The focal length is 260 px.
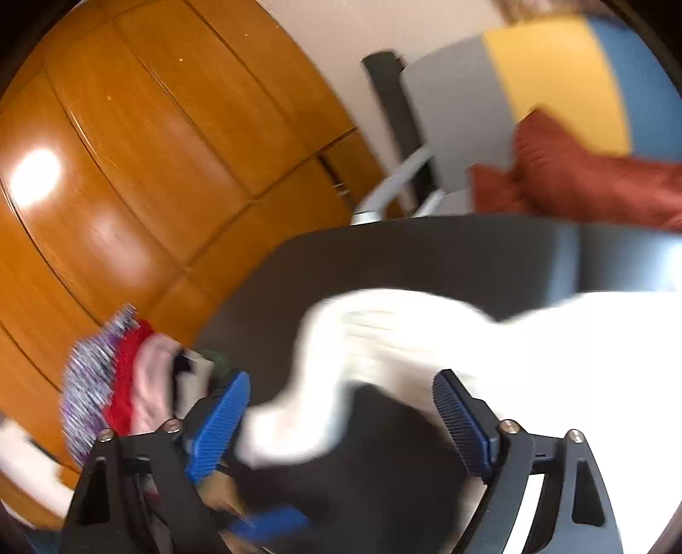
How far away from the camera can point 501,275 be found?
28.3cm

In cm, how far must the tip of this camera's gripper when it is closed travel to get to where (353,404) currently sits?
16.9

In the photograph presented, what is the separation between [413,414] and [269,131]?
3.735ft

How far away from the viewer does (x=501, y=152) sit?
641 millimetres

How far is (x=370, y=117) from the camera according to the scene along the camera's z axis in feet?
3.751

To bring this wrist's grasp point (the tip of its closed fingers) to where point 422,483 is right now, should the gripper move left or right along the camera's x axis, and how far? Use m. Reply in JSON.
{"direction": "right", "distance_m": 0.069}

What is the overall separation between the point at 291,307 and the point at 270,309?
73 millimetres

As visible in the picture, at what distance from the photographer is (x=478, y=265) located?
1.037 ft

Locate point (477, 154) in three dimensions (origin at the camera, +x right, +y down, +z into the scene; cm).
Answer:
(47.0, -48.8, 71.4)

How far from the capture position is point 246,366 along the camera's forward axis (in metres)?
0.453

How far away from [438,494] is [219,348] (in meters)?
0.553

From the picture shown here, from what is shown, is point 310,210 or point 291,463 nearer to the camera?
point 291,463

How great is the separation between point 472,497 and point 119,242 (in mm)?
1037

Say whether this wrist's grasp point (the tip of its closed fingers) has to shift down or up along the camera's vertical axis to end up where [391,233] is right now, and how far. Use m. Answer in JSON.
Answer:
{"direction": "up", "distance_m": 0.162}

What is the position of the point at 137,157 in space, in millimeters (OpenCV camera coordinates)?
(-709, -490, 617)

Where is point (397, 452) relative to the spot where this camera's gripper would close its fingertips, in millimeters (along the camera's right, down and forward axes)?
(52, 108, 80)

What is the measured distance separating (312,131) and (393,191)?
63.9 centimetres

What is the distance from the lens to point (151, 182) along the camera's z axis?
26.59 inches

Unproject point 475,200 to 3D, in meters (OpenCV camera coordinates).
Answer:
(0.394, -0.281, 0.657)

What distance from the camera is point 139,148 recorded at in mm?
608

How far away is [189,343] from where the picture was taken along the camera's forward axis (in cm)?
84.2

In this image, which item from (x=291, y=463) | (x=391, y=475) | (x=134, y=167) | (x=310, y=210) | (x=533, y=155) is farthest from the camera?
(x=310, y=210)

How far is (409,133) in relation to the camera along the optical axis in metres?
0.912

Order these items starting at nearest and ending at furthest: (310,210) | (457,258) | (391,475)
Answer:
(391,475) < (457,258) < (310,210)

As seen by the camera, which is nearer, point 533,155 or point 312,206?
point 533,155

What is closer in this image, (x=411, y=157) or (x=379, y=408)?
(x=379, y=408)

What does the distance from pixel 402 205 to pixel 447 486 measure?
1533 mm
